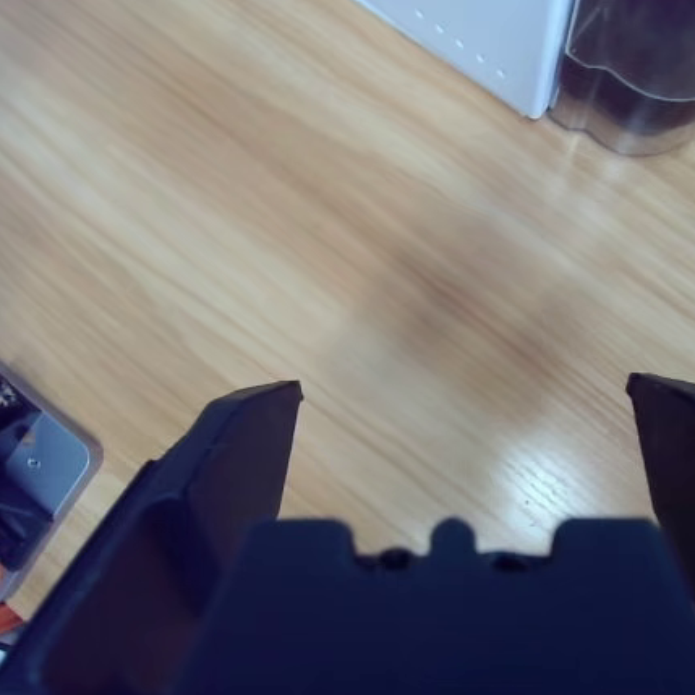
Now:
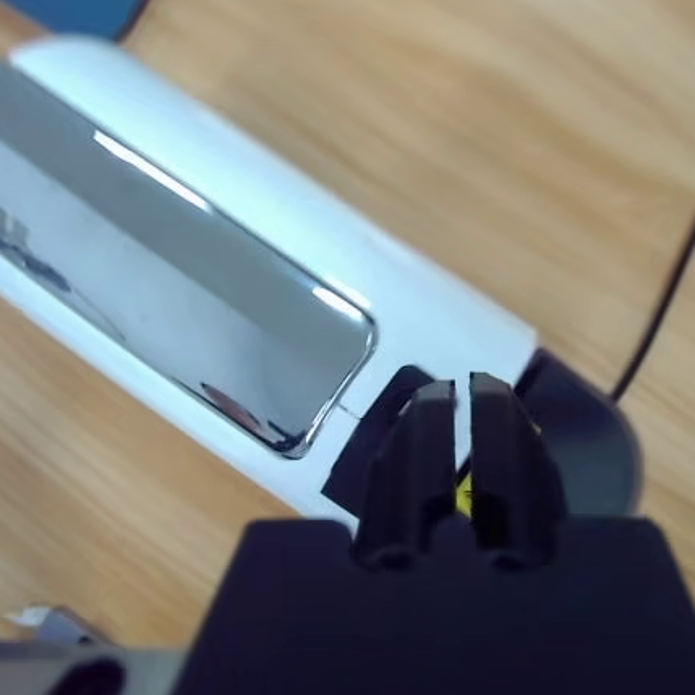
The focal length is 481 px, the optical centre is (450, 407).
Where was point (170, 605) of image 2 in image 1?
[128, 334]
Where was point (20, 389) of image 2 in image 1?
out of view
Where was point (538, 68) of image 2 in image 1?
out of view
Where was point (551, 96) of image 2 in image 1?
out of view
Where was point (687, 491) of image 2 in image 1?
out of view
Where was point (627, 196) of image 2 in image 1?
out of view
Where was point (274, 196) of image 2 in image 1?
out of view
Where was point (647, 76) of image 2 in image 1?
out of view
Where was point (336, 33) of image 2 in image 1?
out of view
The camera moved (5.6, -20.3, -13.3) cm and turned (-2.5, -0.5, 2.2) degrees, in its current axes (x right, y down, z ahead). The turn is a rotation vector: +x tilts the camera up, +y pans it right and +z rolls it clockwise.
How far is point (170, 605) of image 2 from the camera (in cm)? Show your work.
Match in image 1: (128, 334)
Lens distortion: small
Corrected for the turn = (128, 334) rotated by (2.5, 0.5, -2.2) degrees = (129, 325)
Shift in y = 325 - 605 = -280 px
Pixels from centre = 325 - 407 = -82 px
Depth = (focal length * move down - pixels from centre * move ahead) / shift = (481 * (-20.3) - (-82) * (-13.3)) / (-280) = (-9764.3 - 1090.6) / (-280) = -10854.9 / (-280) = 38.8 cm
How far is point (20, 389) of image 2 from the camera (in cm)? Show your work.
Match in image 1: out of view, so can't triangulate
Estimated depth: about 38.3 cm
